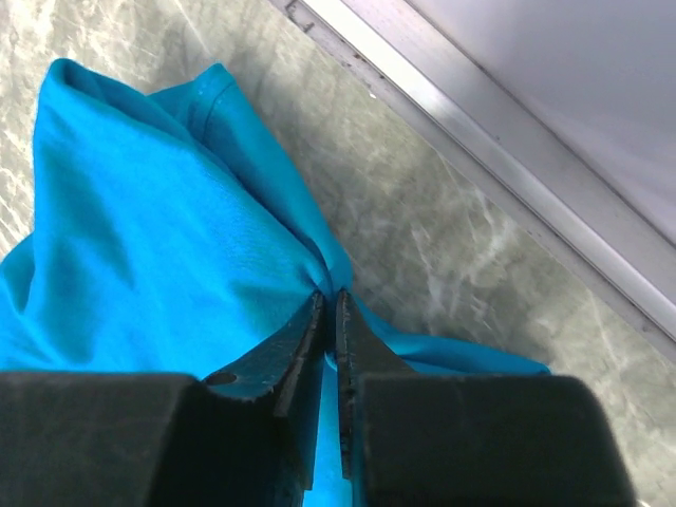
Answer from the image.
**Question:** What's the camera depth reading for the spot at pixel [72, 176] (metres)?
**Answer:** Somewhere near 0.15 meters.

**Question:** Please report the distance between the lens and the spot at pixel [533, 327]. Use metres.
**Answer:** Looks like 0.16 meters.

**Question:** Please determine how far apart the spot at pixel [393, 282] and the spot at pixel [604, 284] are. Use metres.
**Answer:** Estimated: 0.08 meters.

